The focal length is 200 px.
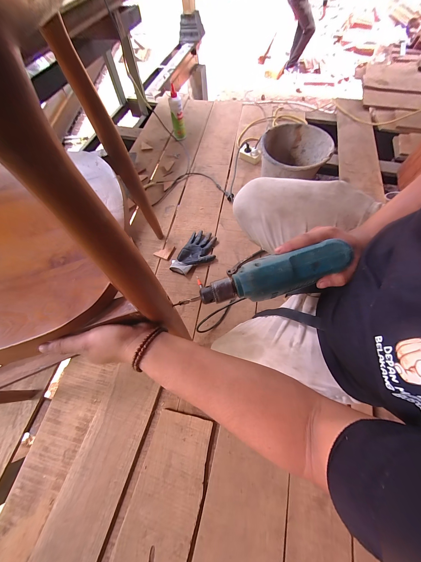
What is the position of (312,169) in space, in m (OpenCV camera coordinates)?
(0.373, -0.408, 0.727)

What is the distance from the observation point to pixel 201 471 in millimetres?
501

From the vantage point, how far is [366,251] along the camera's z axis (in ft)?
0.906

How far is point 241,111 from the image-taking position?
121.1cm

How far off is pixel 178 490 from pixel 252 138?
4.748 feet

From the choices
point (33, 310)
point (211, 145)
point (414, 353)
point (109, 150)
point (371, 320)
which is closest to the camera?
point (414, 353)

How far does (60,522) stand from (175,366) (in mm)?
607

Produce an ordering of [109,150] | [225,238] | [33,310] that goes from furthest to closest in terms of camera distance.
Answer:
[225,238], [109,150], [33,310]

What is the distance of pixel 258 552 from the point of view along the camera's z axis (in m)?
0.438

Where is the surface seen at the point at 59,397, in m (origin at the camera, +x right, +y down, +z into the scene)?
(-0.451, 0.347, 0.591)

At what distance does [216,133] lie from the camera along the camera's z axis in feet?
3.732

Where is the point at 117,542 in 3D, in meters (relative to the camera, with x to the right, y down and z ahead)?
(-0.212, 0.595, 0.451)

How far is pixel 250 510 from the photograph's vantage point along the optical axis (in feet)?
1.535

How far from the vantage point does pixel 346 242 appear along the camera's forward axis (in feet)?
0.908

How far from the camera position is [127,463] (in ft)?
1.687

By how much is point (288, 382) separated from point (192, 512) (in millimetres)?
492

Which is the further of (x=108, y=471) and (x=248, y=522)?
(x=108, y=471)

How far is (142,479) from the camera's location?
497mm

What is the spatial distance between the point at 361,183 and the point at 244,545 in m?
1.273

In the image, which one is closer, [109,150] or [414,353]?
[414,353]

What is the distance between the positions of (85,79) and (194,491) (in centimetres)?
85.9

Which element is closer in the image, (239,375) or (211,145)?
(239,375)

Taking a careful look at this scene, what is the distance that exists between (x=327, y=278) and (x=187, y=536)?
64.5 cm
